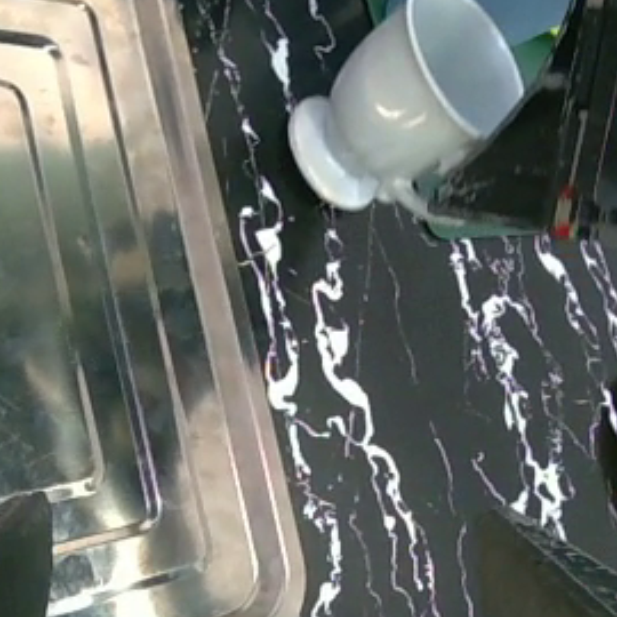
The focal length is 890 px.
Where should a robot be, left or right of the mug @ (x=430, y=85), to push it away from the side edge of the picture it's nearest?
right
Of the two upright gridlines in a rule-of-thirds overlay, which one, left or right, is more distant from the mug?
left
